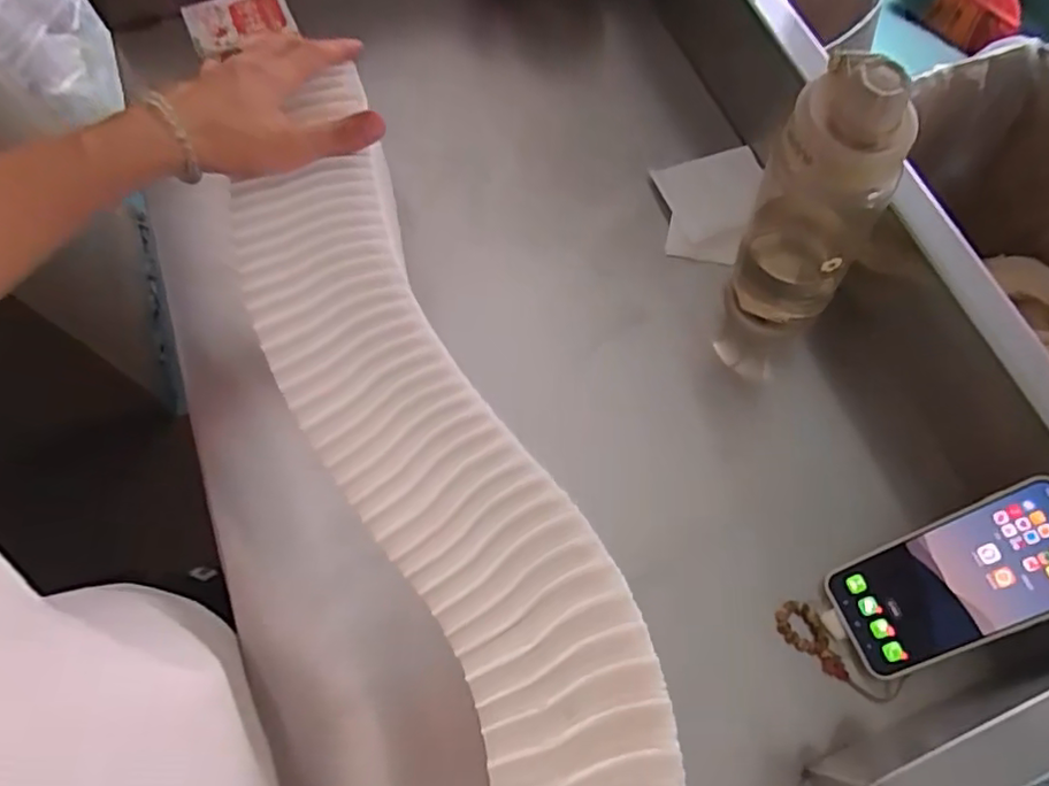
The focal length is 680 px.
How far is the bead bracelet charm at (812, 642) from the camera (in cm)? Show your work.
Opposite edges: (780, 606), (850, 679)
Physical size ~ 6.6 cm
Size in pixels = sqrt((850 - 780)**2 + (679 - 606)**2) = 101 px
Depth = focal length * physical size / size in pixels = 680 * 6.6 / 101 = 44.4 cm
